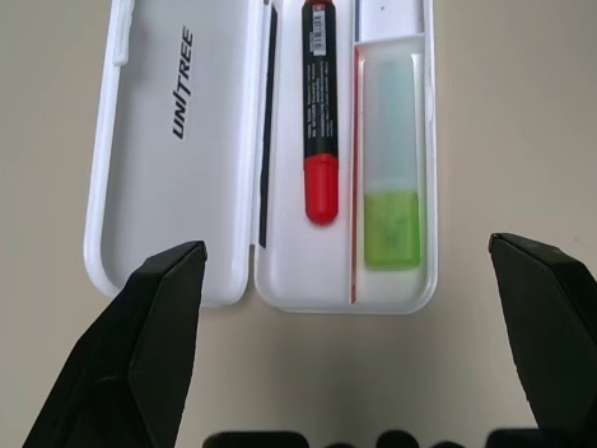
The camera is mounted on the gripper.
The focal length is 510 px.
**Question:** Distance of the spot at column 213, row 5 relative to the spot at column 539, row 185?
A: 180 mm B: 310 mm C: 105 mm
**Answer:** A

**Question:** How far does the camera sit from the spot at column 539, row 185?
A: 65 mm B: 229 mm C: 122 mm
**Answer:** B

**Question:** The spot at column 290, row 97 is how far from the camera?
A: 272 mm B: 613 mm C: 408 mm D: 181 mm
**Answer:** A

**Question:** For this image, is the spot at column 112, row 197 less than 300 mm away from the camera?
A: No B: Yes
**Answer:** B

